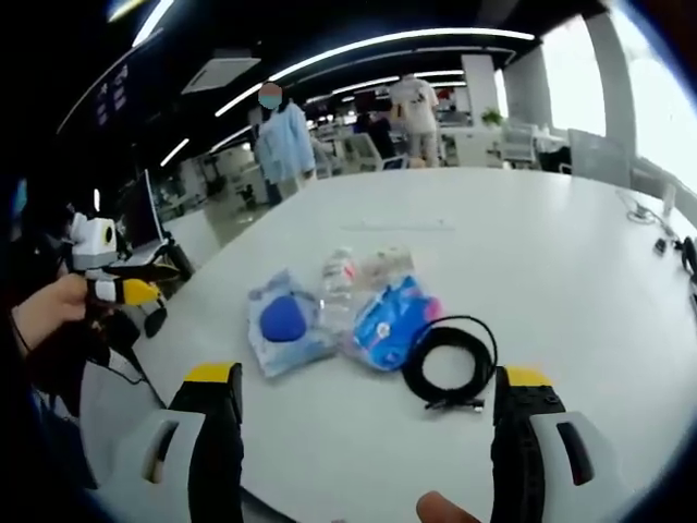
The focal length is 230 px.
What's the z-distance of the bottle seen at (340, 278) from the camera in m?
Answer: 0.345
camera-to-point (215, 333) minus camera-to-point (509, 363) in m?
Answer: 0.149
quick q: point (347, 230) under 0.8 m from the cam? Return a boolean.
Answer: true
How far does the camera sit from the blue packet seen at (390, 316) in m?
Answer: 0.292
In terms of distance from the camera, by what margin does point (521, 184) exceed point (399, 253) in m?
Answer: 0.301
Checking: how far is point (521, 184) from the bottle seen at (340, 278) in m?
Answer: 0.751
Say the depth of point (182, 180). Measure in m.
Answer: 3.758
